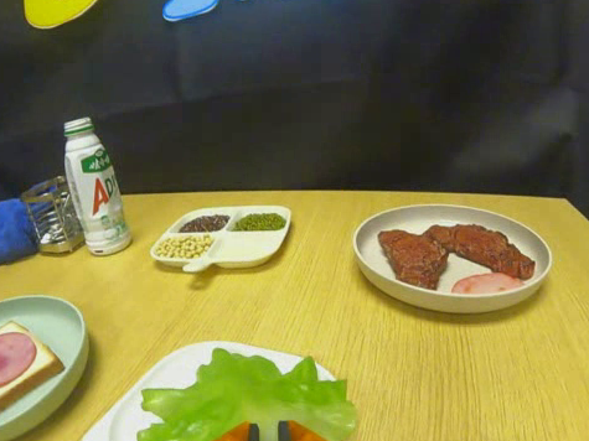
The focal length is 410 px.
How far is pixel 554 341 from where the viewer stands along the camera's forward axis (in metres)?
0.268

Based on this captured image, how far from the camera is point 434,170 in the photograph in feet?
2.062

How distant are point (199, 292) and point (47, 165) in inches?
26.34

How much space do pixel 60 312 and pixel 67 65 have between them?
64.6 cm

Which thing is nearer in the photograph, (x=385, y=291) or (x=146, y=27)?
(x=385, y=291)

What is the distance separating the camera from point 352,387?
0.257 m

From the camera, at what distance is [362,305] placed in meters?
0.352

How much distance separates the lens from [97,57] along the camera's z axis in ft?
2.203

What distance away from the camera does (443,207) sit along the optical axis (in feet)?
1.578

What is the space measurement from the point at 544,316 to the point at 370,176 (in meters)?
0.405

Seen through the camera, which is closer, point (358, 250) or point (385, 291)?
point (385, 291)

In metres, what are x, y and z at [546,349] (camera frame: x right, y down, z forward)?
(0.202, 0.110, 0.261)

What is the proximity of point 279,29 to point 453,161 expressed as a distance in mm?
362

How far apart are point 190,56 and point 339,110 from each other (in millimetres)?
274

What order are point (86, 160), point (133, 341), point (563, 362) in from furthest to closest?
1. point (86, 160)
2. point (133, 341)
3. point (563, 362)

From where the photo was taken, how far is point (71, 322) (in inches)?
12.58

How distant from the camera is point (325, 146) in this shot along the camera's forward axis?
64.6 cm

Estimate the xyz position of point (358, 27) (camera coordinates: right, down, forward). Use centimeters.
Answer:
(10.0, -33.8, 54.7)

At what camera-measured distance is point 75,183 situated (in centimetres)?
46.8

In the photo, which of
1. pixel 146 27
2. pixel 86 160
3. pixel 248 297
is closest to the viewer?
pixel 248 297

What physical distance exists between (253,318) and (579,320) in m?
0.299

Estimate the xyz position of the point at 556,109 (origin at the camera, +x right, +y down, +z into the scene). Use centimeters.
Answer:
(41.9, -21.9, 53.4)

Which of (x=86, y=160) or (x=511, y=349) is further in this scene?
(x=86, y=160)
